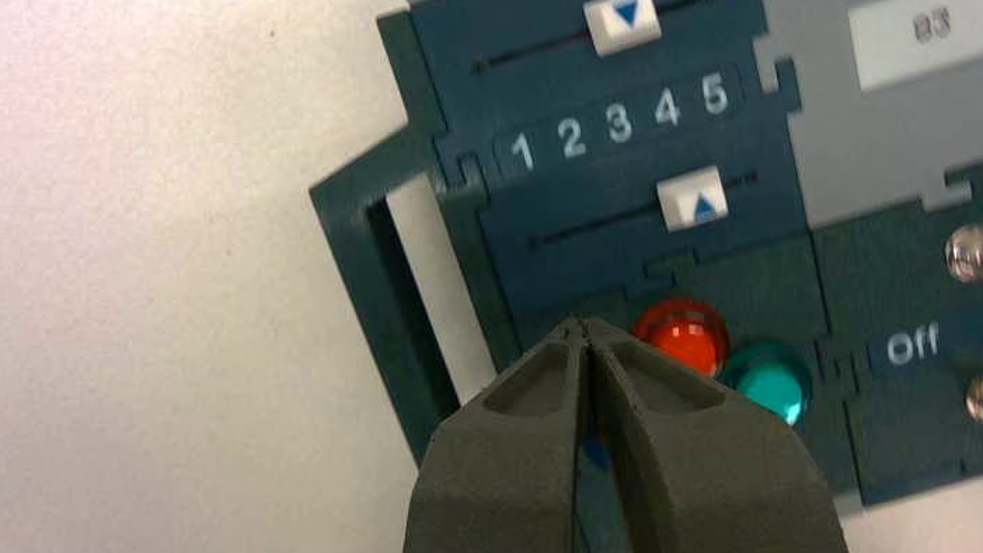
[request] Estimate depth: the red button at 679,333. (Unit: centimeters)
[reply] Roughly 19.2cm.
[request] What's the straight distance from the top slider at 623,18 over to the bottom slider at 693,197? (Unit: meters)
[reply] They're about 0.056m apart.
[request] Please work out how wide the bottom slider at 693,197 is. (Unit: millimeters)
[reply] Just about 19mm.
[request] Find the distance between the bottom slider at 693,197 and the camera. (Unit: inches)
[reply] That's 7.2in.
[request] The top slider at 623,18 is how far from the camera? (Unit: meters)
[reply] Roughly 0.163m from the viewpoint.
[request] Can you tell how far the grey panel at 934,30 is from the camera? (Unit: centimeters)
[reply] 18.2cm, roughly.
